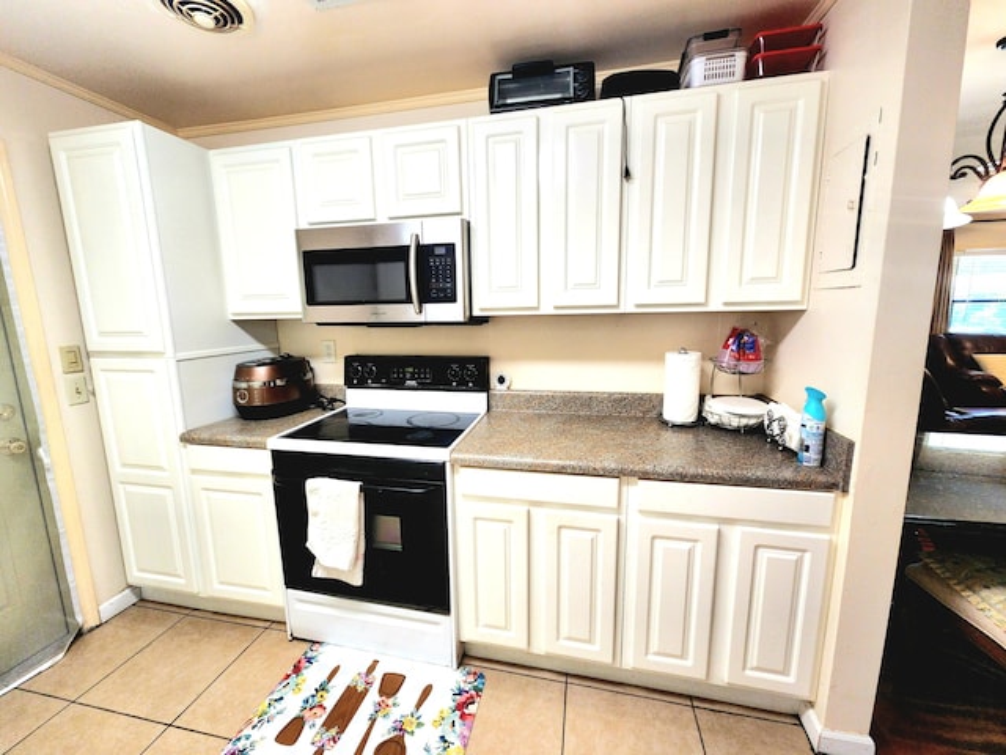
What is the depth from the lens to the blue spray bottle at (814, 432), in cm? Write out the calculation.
Opposite edges: (815, 387), (809, 467)
Real size parallel to the image plane ≈ 24.6 cm
Apparent size = sqrt((815 - 809)^2 + (467 - 387)^2) = 80 px
Focal length ≈ 410 px
Depth = focal length * real size / apparent size = 410 * 24.6 / 80 = 126.1 cm
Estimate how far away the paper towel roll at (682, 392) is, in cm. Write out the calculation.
Opposite edges: (684, 349), (679, 425)
Real size parallel to the image plane ≈ 30.8 cm
Apparent size = sqrt((684 - 679)^2 + (425 - 349)^2) = 76 px
Depth = focal length * real size / apparent size = 410 * 30.8 / 76 = 166.2 cm
